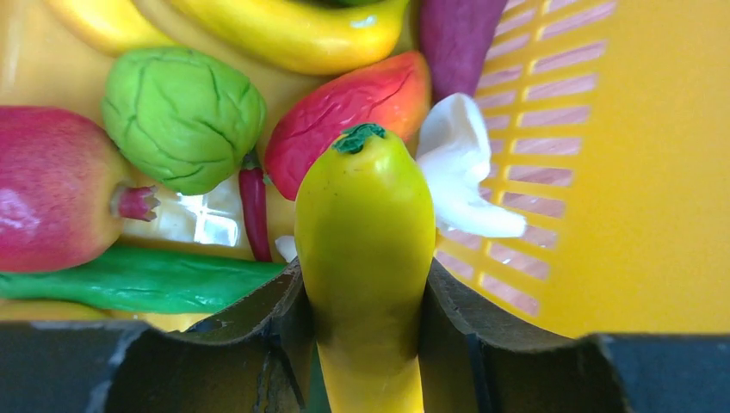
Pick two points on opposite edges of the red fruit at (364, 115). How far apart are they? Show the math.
Real size ≈ 10.1 cm
Edge pixels: (264, 162), (427, 87)
Size in the image = √((427 − 264)² + (162 − 87)²) = 179 px
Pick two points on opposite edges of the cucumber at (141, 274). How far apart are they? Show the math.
Real size ≈ 3.3 cm
Edge pixels: (138, 311), (144, 249)
Size in the image = √((144 − 138)² + (311 − 249)²) = 62 px
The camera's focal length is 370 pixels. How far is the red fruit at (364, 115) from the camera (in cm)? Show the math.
Depth = focal length × real size / size in the image = 370 × 10.1 / 179 = 20.9 cm
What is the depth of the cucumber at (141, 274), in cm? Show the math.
Depth = focal length × real size / size in the image = 370 × 3.3 / 62 = 19.7 cm
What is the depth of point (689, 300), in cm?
12.6
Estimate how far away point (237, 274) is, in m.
0.206
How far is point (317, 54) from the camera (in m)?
0.200
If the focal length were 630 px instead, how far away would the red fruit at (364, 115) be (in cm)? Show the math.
Depth = focal length × real size / size in the image = 630 × 10.1 / 179 = 35.5 cm
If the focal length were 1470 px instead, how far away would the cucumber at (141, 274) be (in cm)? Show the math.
Depth = focal length × real size / size in the image = 1470 × 3.3 / 62 = 78.2 cm
